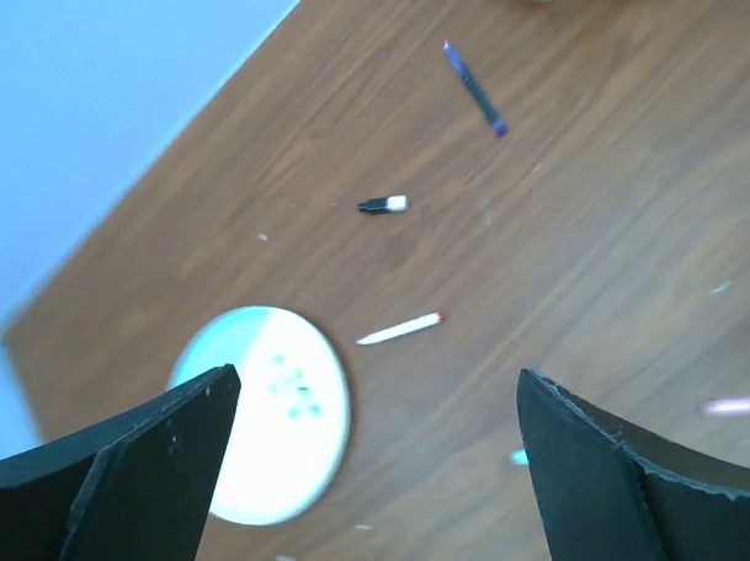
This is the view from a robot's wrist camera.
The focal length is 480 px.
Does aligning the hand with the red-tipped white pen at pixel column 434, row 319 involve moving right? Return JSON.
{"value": true}
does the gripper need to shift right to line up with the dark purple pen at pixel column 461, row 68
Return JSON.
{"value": true}
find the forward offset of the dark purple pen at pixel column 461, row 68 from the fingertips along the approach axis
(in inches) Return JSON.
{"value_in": 15.5}
